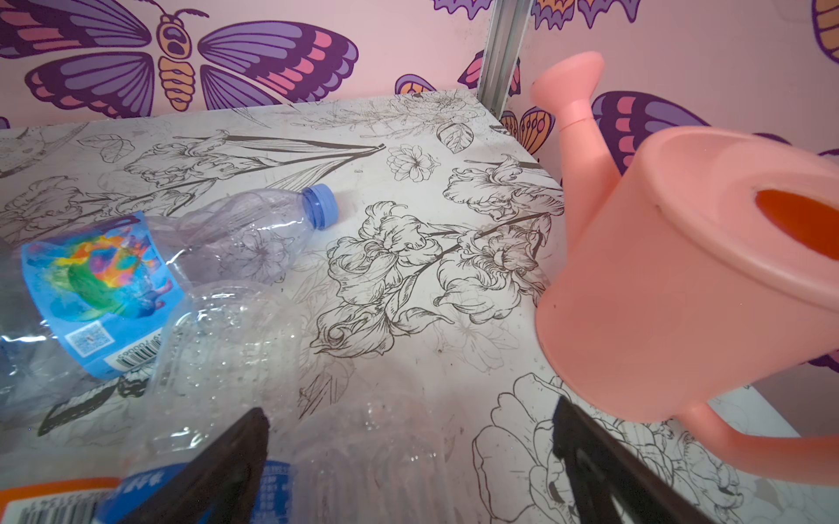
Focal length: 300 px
Input: Which side of the image would the pink watering can at (x=680, y=280) move toward on its way to the colourful blue label at (x=99, y=291), the left or the right? Return JSON.
Output: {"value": "left"}
Input: Does forward motion of 2 cm put the gripper's fingertips on the near side of the point level with the pink watering can at (x=680, y=280)? Return JSON.
Output: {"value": true}
Input: Which vertical direction in image space increases the gripper's clearance from the pink watering can at (x=680, y=280)? Return JSON.
Output: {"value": "down"}
